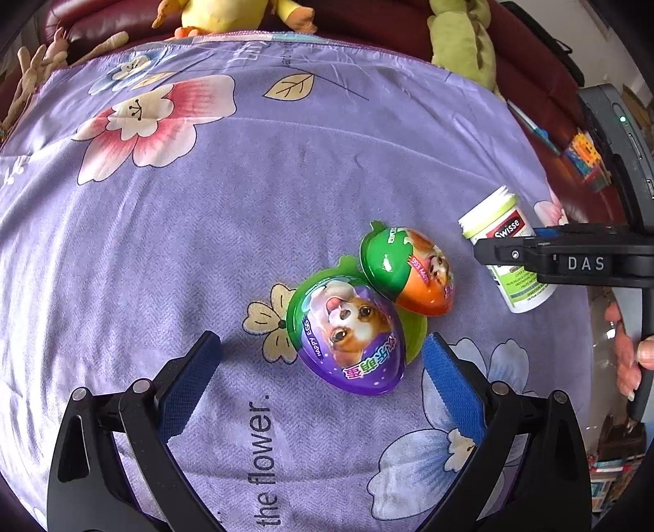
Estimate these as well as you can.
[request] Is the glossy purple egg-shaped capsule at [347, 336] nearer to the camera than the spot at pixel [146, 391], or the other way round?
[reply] spot at pixel [146, 391]
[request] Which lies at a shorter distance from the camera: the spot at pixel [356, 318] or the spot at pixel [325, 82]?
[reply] spot at pixel [356, 318]
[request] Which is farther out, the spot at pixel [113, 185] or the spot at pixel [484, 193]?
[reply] spot at pixel [484, 193]
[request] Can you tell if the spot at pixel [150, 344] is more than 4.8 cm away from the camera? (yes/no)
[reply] yes
